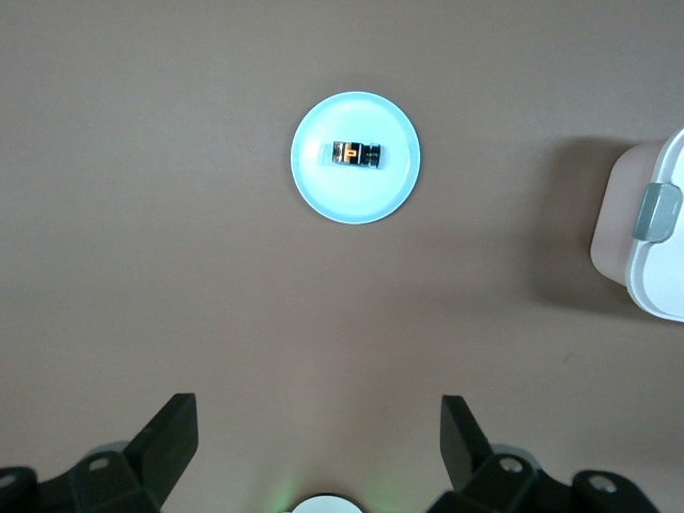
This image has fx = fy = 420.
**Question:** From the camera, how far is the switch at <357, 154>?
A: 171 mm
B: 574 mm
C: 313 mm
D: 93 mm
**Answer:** B

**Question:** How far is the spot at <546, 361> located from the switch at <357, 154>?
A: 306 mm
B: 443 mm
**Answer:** B

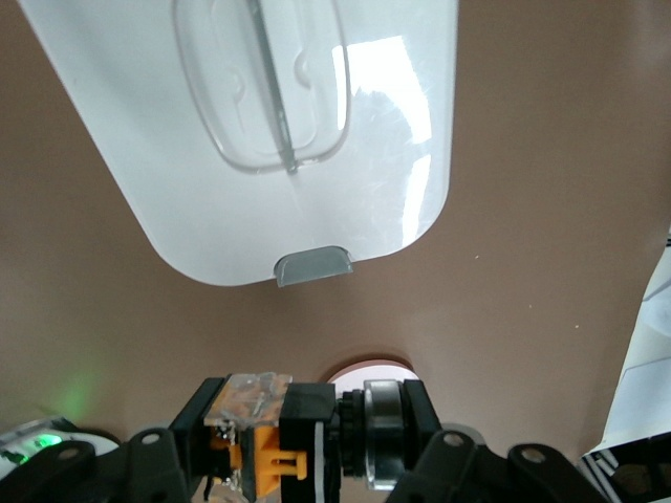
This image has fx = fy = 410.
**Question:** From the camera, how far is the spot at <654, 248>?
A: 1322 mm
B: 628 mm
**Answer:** B

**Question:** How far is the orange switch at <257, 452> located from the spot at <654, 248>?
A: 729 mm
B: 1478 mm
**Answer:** A

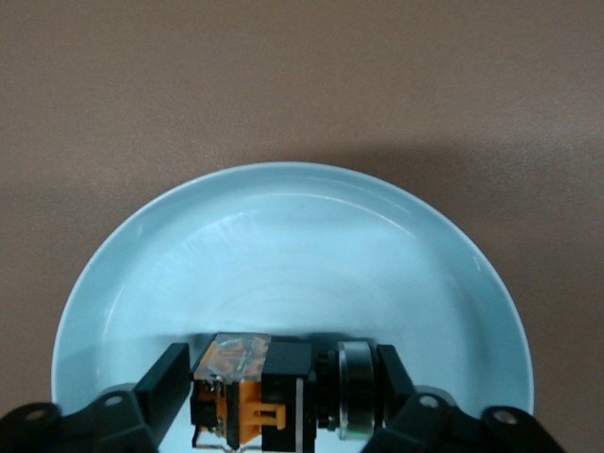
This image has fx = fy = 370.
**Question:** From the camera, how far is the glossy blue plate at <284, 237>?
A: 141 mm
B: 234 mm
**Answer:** A

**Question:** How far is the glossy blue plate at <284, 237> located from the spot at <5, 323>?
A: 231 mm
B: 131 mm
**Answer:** B

